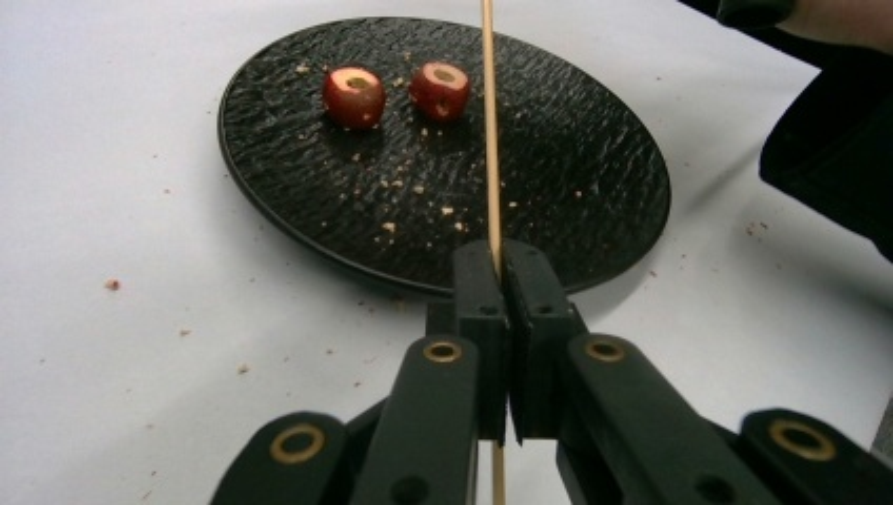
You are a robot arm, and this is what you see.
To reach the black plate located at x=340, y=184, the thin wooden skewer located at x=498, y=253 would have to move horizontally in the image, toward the left.
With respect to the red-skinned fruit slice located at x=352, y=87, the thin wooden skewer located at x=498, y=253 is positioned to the right in the frame.
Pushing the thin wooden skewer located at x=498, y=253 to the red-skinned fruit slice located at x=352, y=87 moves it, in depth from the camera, farther
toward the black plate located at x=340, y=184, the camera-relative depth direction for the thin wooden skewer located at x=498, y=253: farther
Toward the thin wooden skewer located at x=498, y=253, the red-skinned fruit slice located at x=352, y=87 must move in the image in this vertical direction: down.
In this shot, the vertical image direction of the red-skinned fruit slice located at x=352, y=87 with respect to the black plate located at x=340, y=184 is up.
